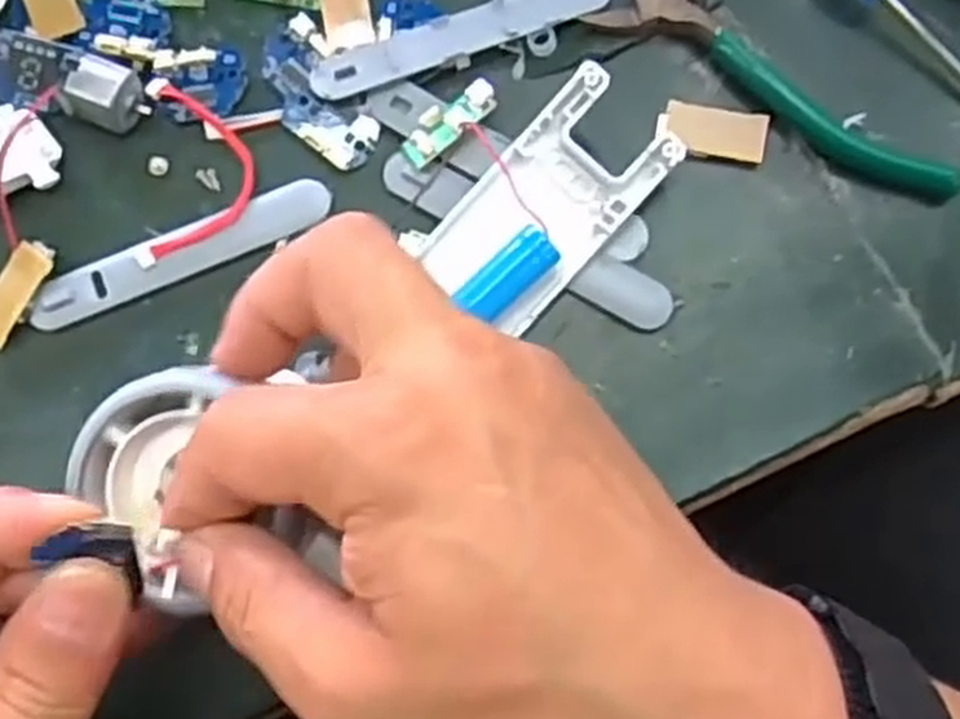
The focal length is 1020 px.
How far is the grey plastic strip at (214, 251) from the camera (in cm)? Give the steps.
Edges: (29, 316), (331, 194)
Physical size ~ 9.8 cm
Apparent size = sqrt((331 - 29)**2 + (316 - 194)**2) = 326 px
Distance from the camera = focal length * physical size / apparent size = 1020 * 9.8 / 326 = 30.7 cm
